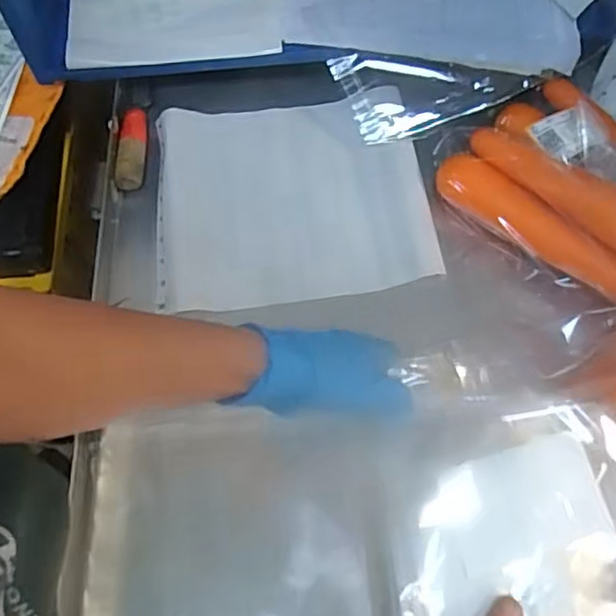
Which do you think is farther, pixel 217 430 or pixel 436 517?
pixel 217 430

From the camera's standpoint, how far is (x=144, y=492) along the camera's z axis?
530mm

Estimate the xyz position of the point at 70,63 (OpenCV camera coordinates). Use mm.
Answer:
(-229, -236, 584)

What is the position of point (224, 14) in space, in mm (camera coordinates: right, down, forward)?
(-83, -295, 602)

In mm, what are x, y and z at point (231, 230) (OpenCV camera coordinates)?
(-72, -78, 617)

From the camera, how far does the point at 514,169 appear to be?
0.556 metres

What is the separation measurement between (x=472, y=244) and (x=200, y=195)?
0.260 meters

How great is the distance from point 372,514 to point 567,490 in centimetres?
12.7

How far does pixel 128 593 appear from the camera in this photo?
1.675ft

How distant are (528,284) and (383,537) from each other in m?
0.245

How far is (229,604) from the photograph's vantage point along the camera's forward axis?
0.496 m

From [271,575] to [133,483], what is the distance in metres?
0.121

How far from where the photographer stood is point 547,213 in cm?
56.0

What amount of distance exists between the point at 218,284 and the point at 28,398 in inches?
9.33

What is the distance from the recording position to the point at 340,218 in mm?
613

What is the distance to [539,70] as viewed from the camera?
59.8 cm

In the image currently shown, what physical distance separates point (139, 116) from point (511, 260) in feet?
1.239

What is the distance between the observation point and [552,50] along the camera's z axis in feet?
1.990

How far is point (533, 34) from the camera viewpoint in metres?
0.607
